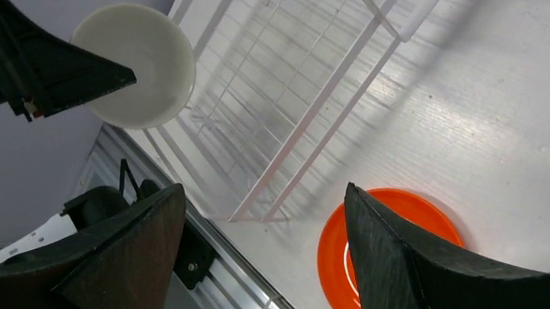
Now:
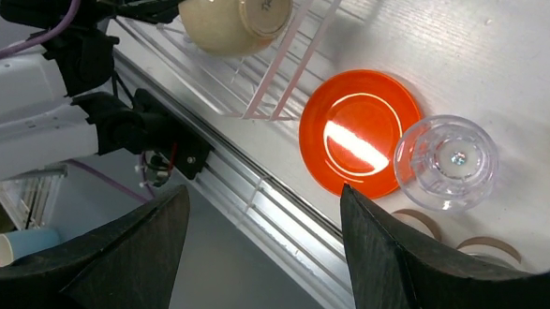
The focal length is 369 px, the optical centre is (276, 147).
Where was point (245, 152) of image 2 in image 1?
[253, 264]
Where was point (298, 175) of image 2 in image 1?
[312, 302]
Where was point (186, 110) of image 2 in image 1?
[193, 209]
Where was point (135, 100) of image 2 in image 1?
[140, 192]
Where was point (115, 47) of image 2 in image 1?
[128, 133]
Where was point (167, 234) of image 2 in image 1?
on the gripper
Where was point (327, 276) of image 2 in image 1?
out of view
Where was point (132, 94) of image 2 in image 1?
[138, 185]
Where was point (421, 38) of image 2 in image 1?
[461, 159]
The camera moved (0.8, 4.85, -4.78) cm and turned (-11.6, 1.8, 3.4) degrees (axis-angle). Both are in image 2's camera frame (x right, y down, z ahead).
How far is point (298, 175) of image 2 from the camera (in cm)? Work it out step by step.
Match in image 1: (312, 302)
Lens distortion: small
Corrected for the turn = (312, 302) rotated by (11.6, -1.8, -3.4) degrees = (305, 218)
Shift in y = 218 - 175 = 43 px
Pixels from centre = 218 - 147 = 71 px
Depth = (focal length · move down - pixels from centre · move ahead) / shift = (369 · 4.85 - 71 · (-4.78)) / 43 = (1789.65 - (-339.38)) / 43 = 2129.03 / 43 = 49.5 cm
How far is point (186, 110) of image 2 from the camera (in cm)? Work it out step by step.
Match in image 1: (193, 209)
Lens distortion: small
Corrected for the turn = (193, 209) rotated by (11.6, -1.8, -3.4) degrees = (184, 139)
Shift in y = 139 - 110 = 29 px
Pixels from centre = 139 - 147 = -8 px
Depth = (focal length · move down - pixels from centre · move ahead) / shift = (369 · 4.85 - (-8) · (-4.78)) / 29 = (1789.65 - 38.24) / 29 = 1751.41 / 29 = 60.4 cm
